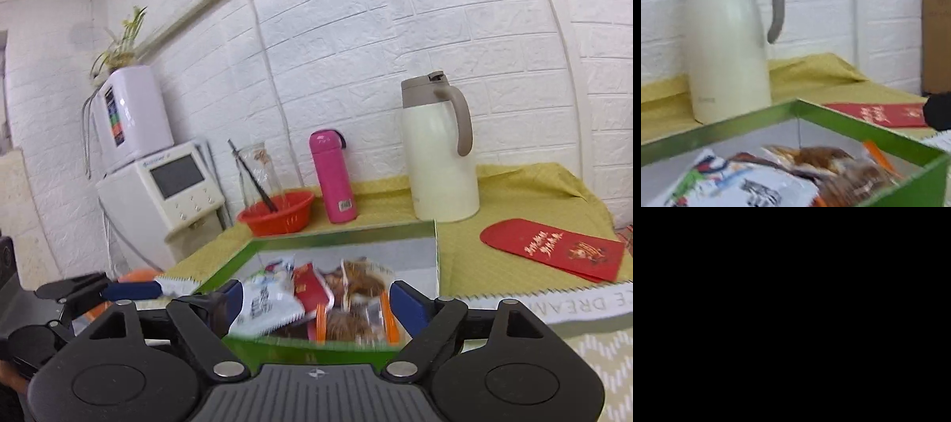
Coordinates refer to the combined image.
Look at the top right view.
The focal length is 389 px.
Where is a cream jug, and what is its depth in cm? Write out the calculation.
Location: (727, 50)
Endpoints: (682, 38), (778, 38)
Span in pixels = 778 − 682 = 96 px
Real span ≈ 14.9 cm
Distance = focal length × real span ÷ span in pixels = 389 × 14.9 ÷ 96 = 60.4 cm
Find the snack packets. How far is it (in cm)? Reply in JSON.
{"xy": [746, 196], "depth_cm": 24.1}
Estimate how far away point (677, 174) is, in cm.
38.3
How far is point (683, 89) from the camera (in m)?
0.65
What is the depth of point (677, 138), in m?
0.38
